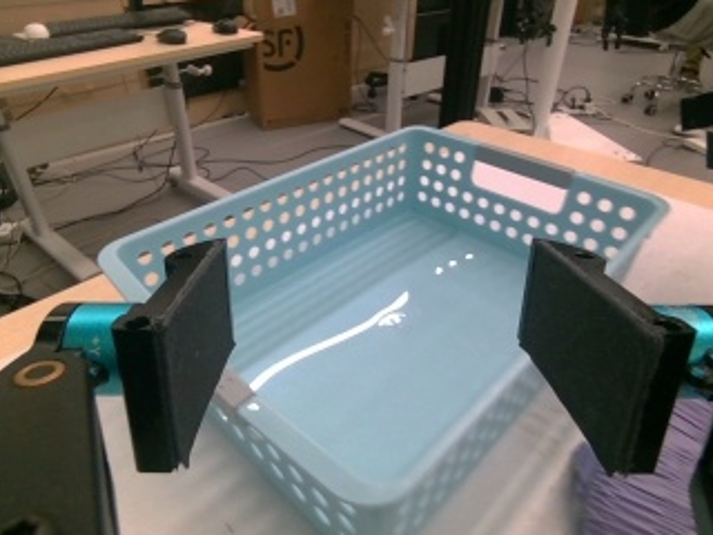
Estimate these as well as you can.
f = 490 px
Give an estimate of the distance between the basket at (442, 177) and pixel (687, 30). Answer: 303.9 centimetres
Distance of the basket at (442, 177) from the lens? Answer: 42.8 centimetres
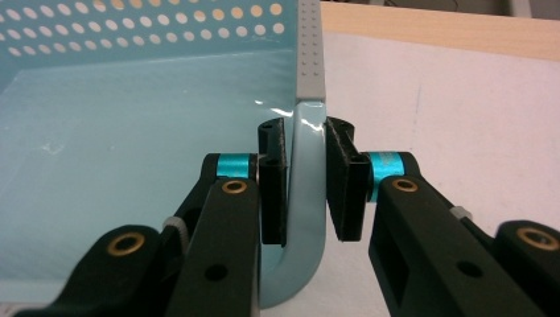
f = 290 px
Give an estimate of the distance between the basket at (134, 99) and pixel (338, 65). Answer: 16.7 centimetres
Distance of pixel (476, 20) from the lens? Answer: 26.8 centimetres
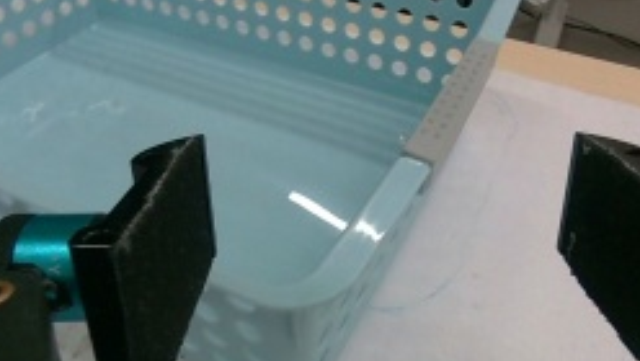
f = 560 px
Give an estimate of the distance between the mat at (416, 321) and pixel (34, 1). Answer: 30.6 centimetres
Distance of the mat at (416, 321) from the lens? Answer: 22.2 centimetres
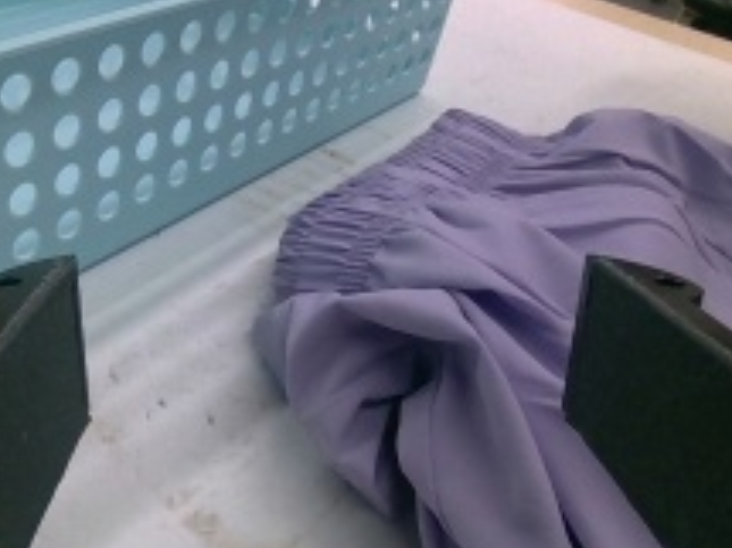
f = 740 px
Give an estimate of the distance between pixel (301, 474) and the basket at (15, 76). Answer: 11.9 centimetres
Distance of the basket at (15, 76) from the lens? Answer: 16.2 centimetres
